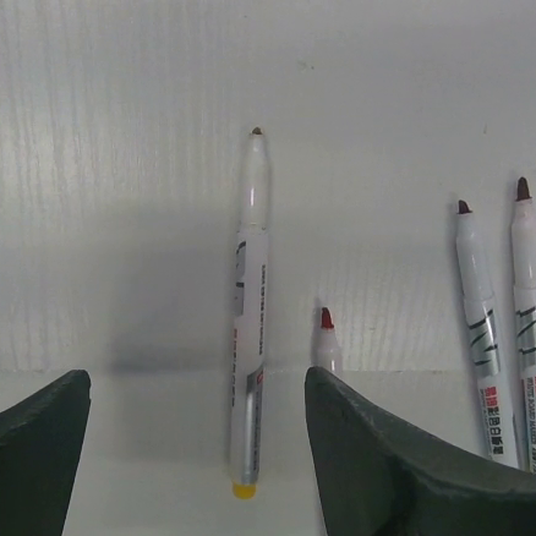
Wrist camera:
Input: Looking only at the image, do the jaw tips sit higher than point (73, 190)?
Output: no
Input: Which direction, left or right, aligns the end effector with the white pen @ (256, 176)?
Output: right
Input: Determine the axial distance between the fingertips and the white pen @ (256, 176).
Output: 1.7 inches
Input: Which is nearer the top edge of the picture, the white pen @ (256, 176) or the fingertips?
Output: the white pen @ (256, 176)
